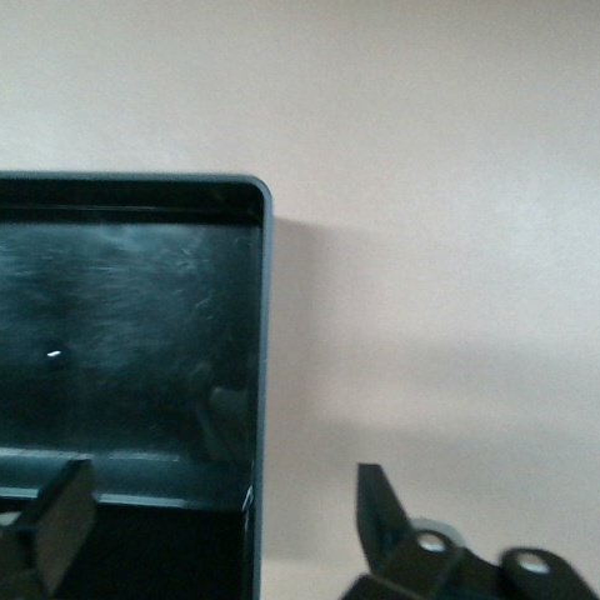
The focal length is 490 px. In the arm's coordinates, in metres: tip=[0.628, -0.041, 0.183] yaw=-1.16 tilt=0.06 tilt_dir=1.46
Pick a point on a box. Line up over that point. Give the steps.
Box: at (53, 319)
Spot straight below the gripper: (258, 361)
Error right in the picture ≈ -0.152 m
Error up in the picture ≈ 0.032 m
Picture right, in the arm's axes = (cos(yaw), sin(yaw)) = (cos(-1.16), sin(-1.16)) = (0.399, -0.917)
Picture up, in the arm's axes = (-sin(yaw), cos(yaw)) = (0.917, 0.399)
Move = error right × picture right + error up × picture up = -0.152 × (0.399, -0.917) + 0.032 × (0.917, 0.399) = (-0.031, 0.152) m
Target = tip + move = (0.628, -0.041) + (-0.031, 0.152) = (0.597, 0.111) m
Distance to move = √((-0.031)² + 0.152²) = 0.155 m
Already lined up (within 0.02 m)? 0.155 ≥ 0.02, so no
